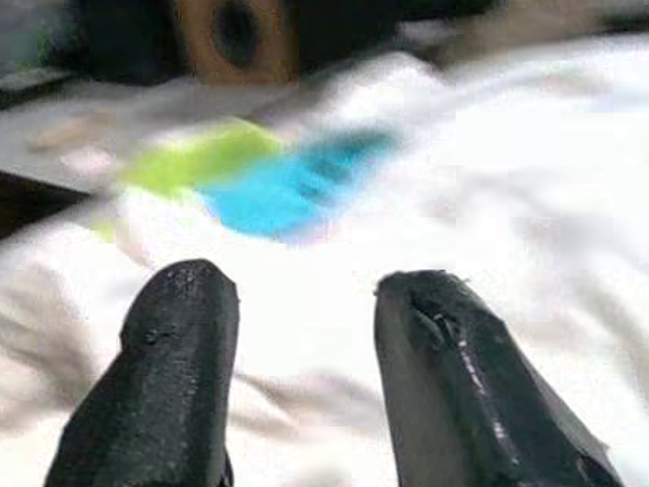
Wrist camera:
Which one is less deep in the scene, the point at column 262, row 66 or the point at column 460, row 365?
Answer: The point at column 460, row 365.
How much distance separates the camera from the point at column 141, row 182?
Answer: About 302 mm.
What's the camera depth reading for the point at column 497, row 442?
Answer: About 65 mm.
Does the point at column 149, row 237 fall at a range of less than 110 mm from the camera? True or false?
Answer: False.
